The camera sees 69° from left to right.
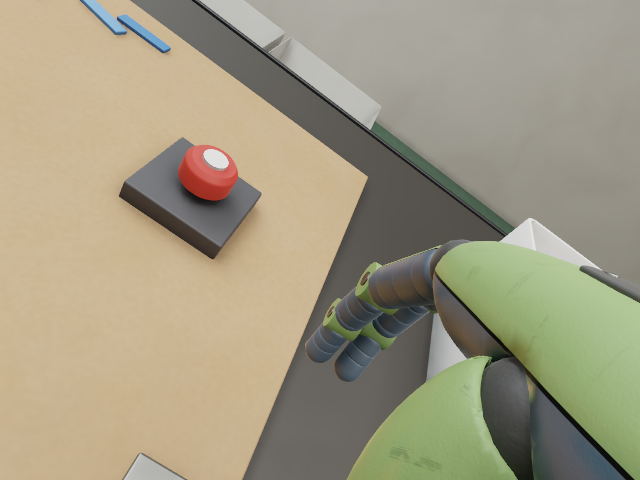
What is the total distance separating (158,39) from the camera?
52.8 centimetres

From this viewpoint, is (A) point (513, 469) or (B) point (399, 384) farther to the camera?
(B) point (399, 384)

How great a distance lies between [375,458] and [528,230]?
403mm

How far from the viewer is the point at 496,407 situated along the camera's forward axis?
0.07 meters

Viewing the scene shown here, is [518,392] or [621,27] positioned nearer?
[518,392]

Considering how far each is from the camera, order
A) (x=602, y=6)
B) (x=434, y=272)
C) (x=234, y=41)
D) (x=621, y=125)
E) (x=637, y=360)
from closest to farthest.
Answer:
(x=637, y=360) → (x=434, y=272) → (x=234, y=41) → (x=602, y=6) → (x=621, y=125)

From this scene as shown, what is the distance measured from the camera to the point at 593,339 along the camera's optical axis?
2.62 inches

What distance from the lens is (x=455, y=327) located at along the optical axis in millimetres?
101

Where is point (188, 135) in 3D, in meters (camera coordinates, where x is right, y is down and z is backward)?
(-0.131, -0.104, -0.459)

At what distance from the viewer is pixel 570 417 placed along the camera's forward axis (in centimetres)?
6.1

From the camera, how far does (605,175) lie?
241.9 centimetres

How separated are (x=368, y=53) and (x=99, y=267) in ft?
7.66

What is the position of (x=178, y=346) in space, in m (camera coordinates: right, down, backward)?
(-0.096, 0.073, -0.315)

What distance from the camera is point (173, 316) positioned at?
0.33 meters

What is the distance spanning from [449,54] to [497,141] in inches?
20.85

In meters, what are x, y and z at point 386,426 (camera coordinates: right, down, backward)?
(0.012, 0.035, -0.086)

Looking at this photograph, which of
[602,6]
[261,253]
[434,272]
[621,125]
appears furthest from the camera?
[621,125]

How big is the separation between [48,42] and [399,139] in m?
2.32

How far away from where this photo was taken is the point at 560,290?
0.265 feet

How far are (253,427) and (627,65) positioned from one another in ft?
8.20

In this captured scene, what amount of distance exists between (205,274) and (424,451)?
30.8 centimetres

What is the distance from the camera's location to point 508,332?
8.1 cm
